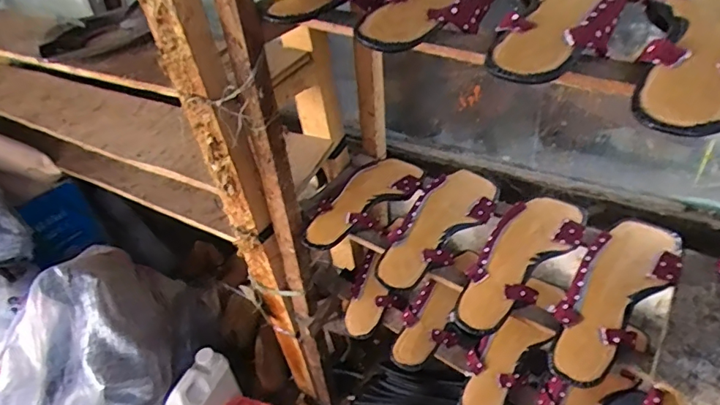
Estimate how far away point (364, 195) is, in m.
0.713
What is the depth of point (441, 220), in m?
0.643
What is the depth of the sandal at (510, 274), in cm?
61.0
